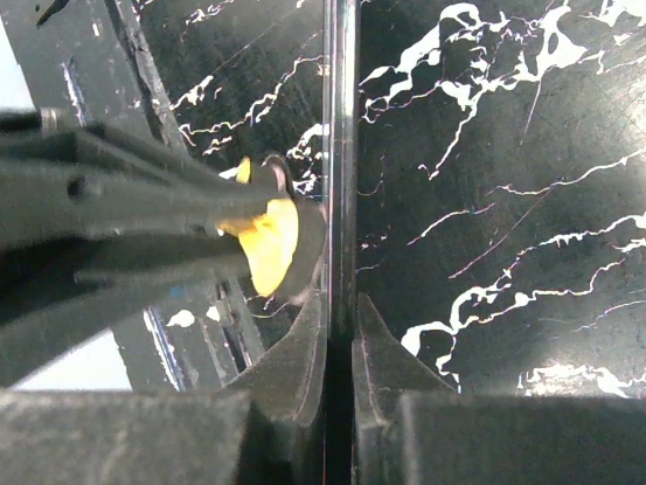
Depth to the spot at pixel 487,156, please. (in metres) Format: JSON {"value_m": 0.257}
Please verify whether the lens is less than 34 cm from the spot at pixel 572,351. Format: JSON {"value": true}
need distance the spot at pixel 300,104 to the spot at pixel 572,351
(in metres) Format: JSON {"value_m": 0.207}
